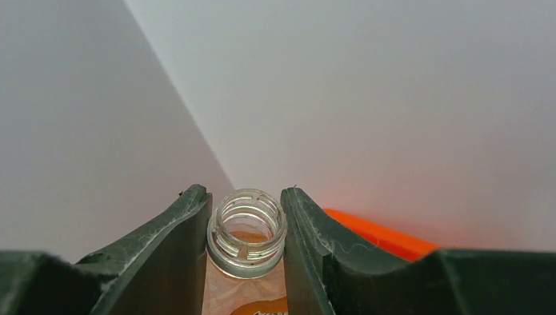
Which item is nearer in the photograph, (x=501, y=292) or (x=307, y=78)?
(x=501, y=292)

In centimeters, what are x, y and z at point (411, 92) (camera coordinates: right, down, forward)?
(12.1, -5.9, 32.3)

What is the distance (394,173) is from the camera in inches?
15.05

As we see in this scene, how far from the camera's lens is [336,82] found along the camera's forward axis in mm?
371

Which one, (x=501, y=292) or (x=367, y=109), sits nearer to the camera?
(x=501, y=292)

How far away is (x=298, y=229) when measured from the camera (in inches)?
3.98

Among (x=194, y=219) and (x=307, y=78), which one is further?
(x=307, y=78)

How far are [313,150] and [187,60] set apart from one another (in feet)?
0.767

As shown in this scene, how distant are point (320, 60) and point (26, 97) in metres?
0.360

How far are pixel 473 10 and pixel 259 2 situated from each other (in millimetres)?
213

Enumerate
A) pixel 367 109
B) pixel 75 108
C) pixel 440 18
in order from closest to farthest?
pixel 440 18 → pixel 367 109 → pixel 75 108

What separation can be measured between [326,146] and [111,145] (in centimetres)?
29.9

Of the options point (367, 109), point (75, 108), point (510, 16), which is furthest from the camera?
point (75, 108)

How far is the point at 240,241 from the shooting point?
0.127 meters

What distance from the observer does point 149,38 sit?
537 millimetres

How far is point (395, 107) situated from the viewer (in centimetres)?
34.0

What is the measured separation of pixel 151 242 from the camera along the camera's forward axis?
0.270 feet

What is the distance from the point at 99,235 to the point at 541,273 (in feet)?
1.678

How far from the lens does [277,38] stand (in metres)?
0.391

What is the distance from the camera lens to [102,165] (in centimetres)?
46.7

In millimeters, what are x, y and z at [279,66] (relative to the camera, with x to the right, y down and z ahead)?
(1, -107, 410)

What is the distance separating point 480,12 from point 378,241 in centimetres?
26.1

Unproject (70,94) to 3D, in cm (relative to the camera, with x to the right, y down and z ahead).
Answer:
(-27.8, -8.4, 44.2)
